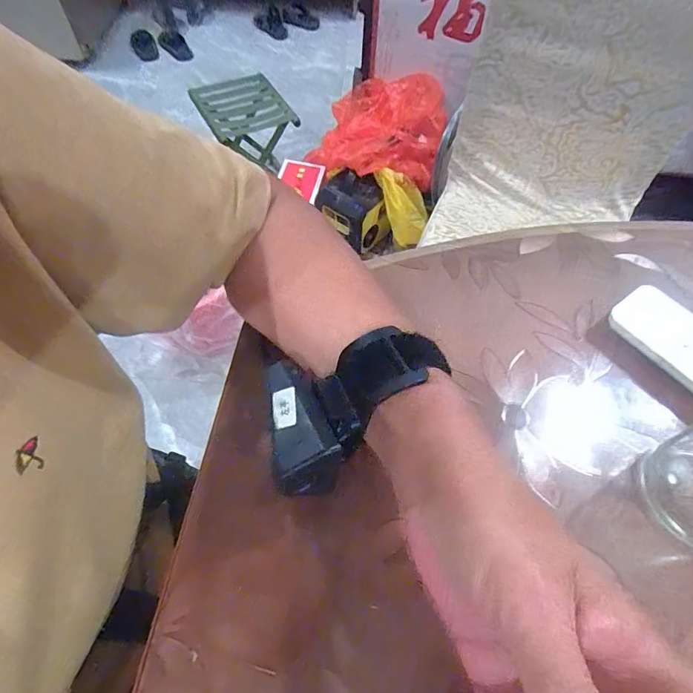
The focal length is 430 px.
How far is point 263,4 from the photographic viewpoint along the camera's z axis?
2.159 m

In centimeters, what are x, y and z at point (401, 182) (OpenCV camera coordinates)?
(14.3, -42.6, 112.1)

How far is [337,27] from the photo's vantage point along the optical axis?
6.577 ft

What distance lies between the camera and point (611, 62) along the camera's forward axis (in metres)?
0.684

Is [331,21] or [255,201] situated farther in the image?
[331,21]

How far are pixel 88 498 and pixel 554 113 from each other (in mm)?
907

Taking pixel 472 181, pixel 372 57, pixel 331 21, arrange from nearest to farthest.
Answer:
1. pixel 472 181
2. pixel 372 57
3. pixel 331 21

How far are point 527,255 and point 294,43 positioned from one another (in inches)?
93.69

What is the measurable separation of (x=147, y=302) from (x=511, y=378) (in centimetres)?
23.5

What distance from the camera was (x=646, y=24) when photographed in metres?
0.641

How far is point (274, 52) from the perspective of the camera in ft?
6.522

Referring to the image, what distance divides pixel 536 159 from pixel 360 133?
0.457m

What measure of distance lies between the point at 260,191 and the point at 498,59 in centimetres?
67.1

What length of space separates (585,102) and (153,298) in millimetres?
824

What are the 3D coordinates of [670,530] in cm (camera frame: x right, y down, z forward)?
(18.0, 10.2, 24.1)

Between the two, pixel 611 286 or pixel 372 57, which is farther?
pixel 372 57

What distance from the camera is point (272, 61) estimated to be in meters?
1.938

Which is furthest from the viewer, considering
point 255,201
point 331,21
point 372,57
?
point 331,21

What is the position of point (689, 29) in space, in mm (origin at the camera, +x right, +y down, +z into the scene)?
(500, -462, 630)

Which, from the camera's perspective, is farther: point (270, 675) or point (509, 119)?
point (509, 119)

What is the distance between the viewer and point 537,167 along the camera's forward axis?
84.4 centimetres

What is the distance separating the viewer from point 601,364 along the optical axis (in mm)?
297

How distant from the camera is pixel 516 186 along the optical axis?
88.1cm
